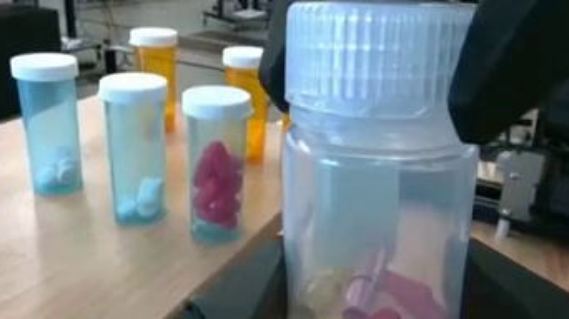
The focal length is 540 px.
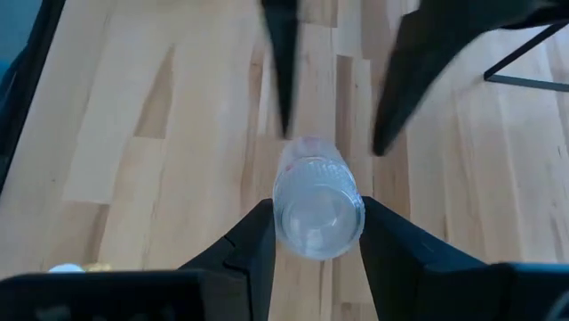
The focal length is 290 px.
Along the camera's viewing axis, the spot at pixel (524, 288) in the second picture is 3.7 cm out.
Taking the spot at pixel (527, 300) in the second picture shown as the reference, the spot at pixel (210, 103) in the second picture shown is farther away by 27.7 cm.
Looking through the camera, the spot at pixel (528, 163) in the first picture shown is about 63.9 cm away.
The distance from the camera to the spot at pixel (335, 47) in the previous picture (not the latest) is 8.2 cm.
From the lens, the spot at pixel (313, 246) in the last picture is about 9.3 cm away.
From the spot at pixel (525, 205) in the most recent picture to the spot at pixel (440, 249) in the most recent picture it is 36.9 cm.
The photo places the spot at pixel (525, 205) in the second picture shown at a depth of 34.0 cm.
